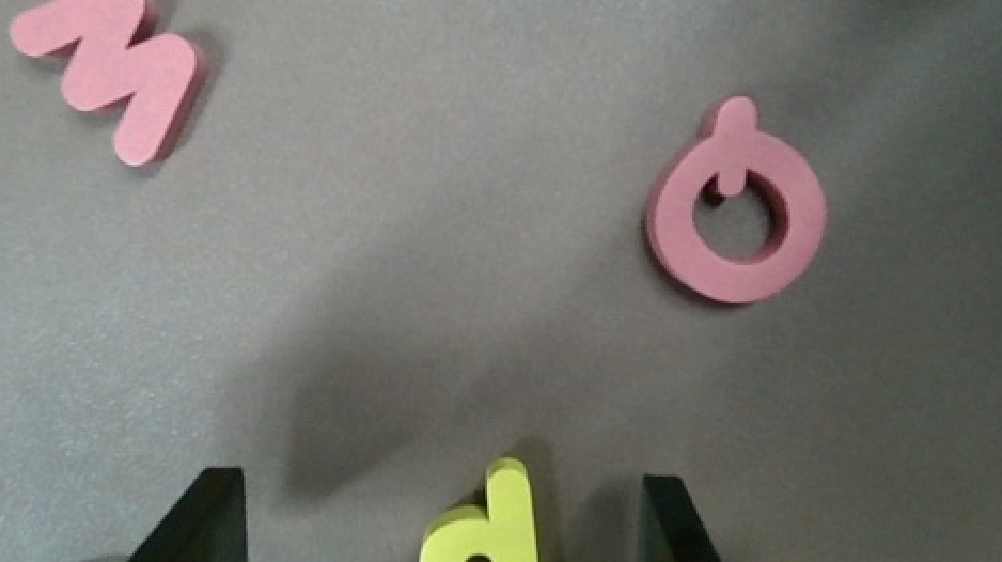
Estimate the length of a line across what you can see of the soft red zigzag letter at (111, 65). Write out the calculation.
True span ≈ 2.2 cm
Opposite edges: (71, 105), (155, 24)
Span in the image = √((155 − 71)² + (105 − 24)²) = 117 px
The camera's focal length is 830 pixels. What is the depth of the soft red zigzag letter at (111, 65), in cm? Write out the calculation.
Depth = focal length × true span / span in the image = 830 × 2.2 / 117 = 15.6 cm
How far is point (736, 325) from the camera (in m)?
0.166
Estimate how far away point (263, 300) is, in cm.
16.4
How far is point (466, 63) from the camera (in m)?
0.162
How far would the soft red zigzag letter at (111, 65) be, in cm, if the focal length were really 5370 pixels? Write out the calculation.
Depth = focal length × true span / span in the image = 5370 × 2.2 / 117 = 101.0 cm
